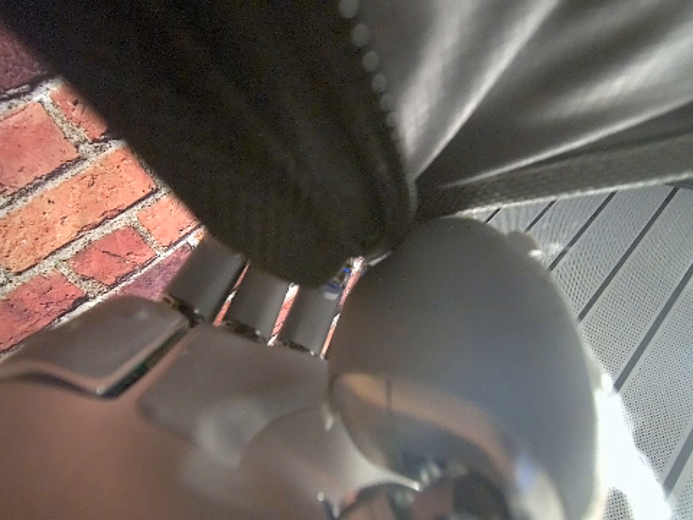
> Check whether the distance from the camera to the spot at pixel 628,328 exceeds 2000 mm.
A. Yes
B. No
B.
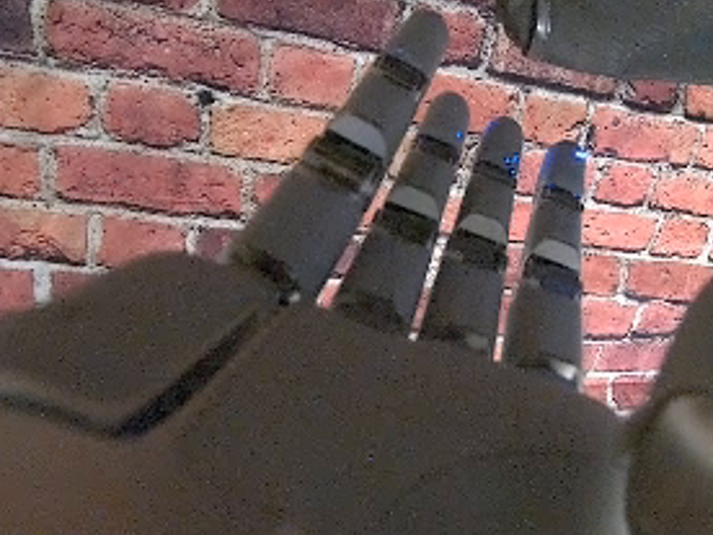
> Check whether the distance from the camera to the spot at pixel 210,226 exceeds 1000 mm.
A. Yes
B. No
B.
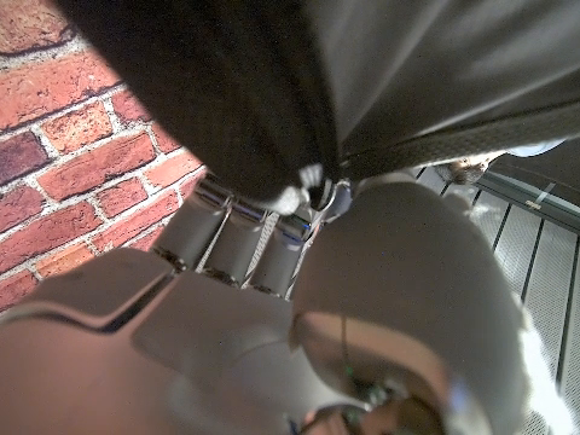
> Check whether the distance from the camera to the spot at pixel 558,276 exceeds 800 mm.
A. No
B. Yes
B.
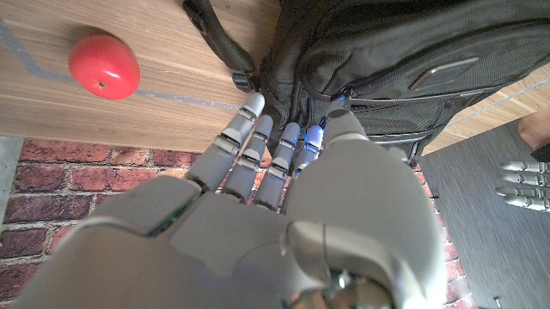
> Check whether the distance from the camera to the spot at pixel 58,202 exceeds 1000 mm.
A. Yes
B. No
B.
